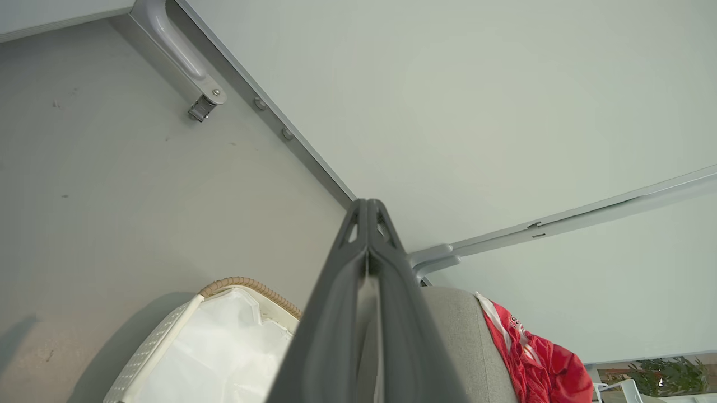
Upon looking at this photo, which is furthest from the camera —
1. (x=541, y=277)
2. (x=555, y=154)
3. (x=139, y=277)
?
(x=541, y=277)

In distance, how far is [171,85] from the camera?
22.17 inches

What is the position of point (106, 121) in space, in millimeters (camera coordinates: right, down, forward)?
(-433, -156, 442)

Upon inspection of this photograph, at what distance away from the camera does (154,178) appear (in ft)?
1.566

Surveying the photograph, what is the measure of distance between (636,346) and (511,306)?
63.7cm

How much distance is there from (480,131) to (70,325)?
2.654 ft

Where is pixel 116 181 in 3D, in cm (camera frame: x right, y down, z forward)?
(-39.7, -5.1, 42.7)

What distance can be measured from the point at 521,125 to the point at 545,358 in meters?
0.513

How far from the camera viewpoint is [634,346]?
1106 mm

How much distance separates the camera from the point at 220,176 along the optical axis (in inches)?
23.22

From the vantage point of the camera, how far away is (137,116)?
1.599 ft

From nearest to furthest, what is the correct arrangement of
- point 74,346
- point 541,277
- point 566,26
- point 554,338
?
point 74,346, point 566,26, point 541,277, point 554,338

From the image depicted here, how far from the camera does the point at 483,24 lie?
0.503 m

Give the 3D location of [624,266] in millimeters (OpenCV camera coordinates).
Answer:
(842, 172, 828)

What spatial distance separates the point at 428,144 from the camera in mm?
688

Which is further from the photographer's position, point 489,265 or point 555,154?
point 489,265

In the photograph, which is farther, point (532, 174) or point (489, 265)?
point (489, 265)

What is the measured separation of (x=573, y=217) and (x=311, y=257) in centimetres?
74.0

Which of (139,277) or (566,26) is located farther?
(566,26)

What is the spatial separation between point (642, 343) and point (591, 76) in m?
1.250

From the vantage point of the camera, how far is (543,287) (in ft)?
3.159

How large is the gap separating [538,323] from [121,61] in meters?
1.551

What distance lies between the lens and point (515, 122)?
0.614 meters
